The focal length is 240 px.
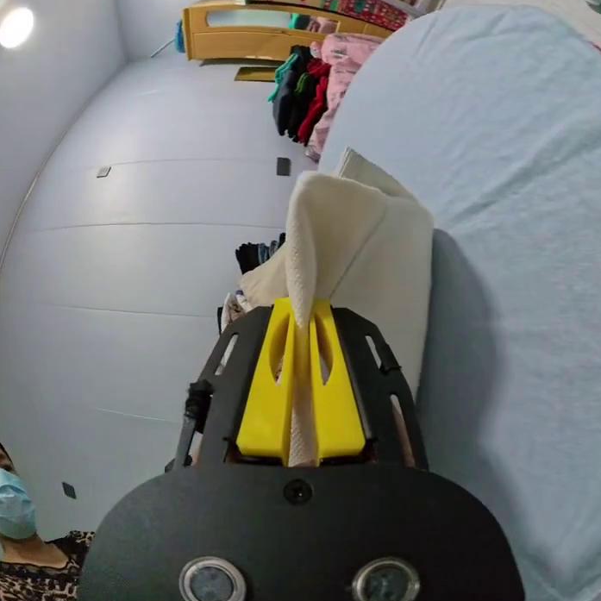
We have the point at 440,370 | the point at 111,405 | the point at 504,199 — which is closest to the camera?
the point at 504,199

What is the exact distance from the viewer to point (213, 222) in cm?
136.6

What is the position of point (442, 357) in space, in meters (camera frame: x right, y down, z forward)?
(0.153, 0.060, 0.227)

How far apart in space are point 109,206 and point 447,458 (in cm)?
201.4

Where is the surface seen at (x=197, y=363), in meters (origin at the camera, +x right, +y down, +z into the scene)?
(-0.555, 0.332, 1.189)

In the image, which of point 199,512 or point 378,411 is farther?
point 378,411

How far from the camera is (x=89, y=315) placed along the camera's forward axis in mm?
1120

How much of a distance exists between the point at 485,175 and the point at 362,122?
0.403 metres

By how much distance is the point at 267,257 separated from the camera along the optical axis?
3.277 feet

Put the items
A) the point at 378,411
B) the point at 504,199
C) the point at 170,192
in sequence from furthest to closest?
the point at 170,192 → the point at 504,199 → the point at 378,411

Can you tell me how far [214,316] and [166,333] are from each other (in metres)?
0.287

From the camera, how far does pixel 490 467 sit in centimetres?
13.6

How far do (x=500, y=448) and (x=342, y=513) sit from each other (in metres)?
0.198

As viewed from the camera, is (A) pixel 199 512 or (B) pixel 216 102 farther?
(B) pixel 216 102

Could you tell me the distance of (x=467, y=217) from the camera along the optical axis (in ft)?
0.639

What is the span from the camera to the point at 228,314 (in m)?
0.805

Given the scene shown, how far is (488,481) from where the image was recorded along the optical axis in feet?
0.433

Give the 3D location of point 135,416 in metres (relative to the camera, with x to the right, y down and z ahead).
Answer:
(-0.924, 0.633, 1.058)

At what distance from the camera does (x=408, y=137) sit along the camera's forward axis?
0.288m

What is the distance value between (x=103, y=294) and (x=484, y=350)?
5.497 ft

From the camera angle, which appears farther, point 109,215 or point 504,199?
point 109,215

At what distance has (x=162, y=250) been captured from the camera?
1.281 meters

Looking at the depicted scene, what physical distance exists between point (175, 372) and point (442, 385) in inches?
50.51
